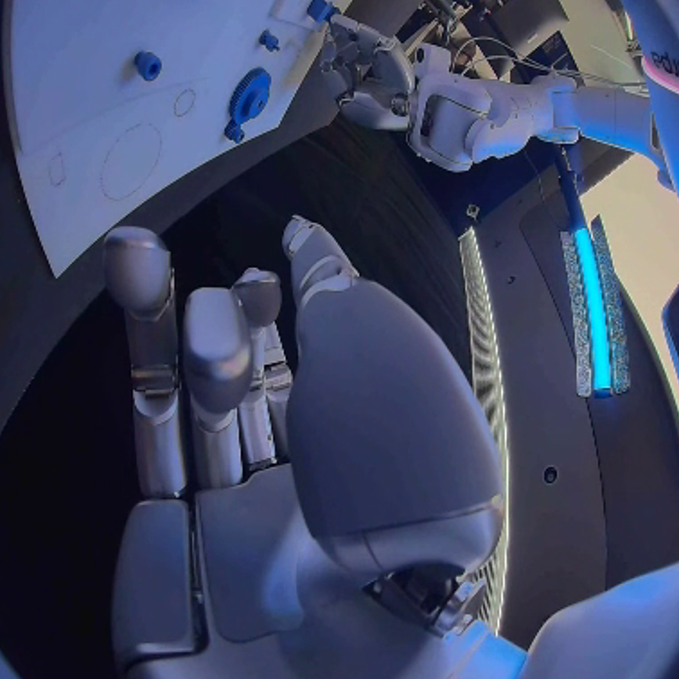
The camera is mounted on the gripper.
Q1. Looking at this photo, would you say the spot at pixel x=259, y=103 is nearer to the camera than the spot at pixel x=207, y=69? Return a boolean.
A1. False

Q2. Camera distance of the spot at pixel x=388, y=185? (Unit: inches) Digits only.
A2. 67.6

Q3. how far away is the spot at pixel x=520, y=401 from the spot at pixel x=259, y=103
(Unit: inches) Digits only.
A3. 66.9

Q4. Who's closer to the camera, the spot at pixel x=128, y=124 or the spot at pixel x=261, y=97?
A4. spot at pixel x=128, y=124

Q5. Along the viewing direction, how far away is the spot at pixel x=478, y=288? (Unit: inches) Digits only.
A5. 78.2

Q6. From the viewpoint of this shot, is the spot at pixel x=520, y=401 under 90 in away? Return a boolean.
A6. True

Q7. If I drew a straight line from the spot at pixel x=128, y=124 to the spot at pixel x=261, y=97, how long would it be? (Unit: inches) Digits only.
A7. 6.3

